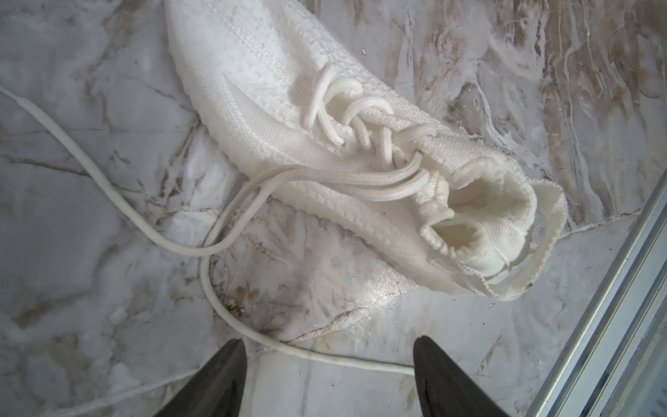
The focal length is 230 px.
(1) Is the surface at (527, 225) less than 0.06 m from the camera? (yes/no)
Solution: no
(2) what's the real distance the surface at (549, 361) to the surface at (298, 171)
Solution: 0.249 m
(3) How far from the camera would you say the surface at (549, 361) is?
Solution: 0.192 m
